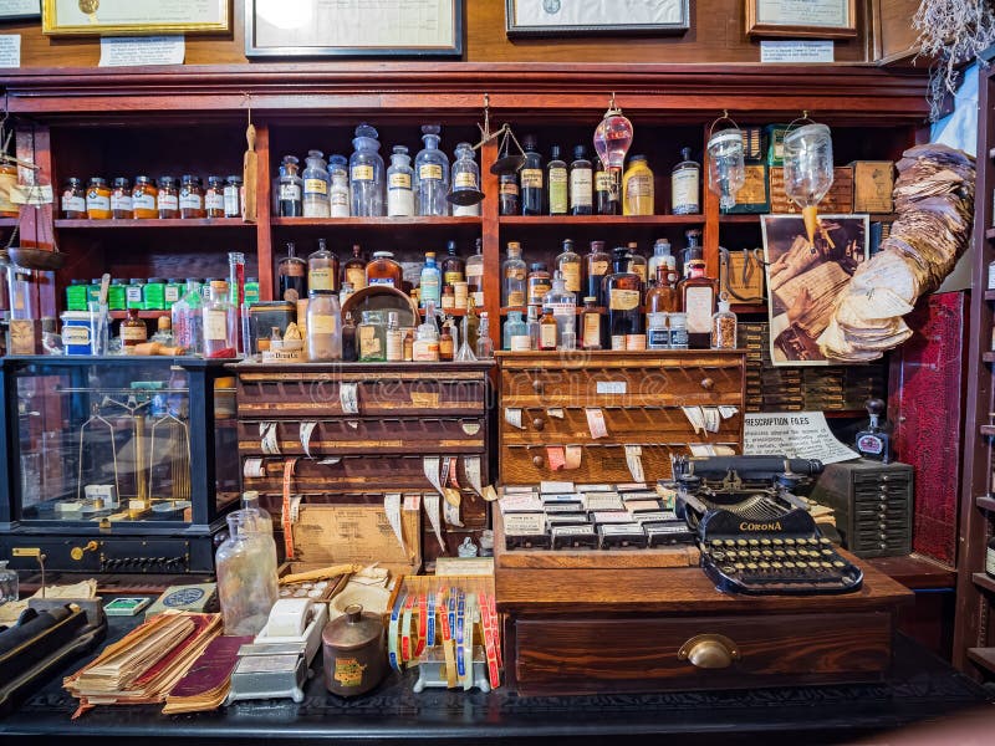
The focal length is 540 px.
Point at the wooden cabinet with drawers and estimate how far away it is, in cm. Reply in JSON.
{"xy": [366, 434], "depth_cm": 100.7}
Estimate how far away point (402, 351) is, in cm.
104.3
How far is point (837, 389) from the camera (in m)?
1.21
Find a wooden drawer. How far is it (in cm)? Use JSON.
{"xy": [667, 664], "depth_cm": 69.5}
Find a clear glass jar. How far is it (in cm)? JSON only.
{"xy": [246, 575], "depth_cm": 82.4}
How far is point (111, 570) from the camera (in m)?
0.95
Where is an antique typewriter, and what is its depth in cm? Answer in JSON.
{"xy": [759, 526], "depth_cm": 79.3}
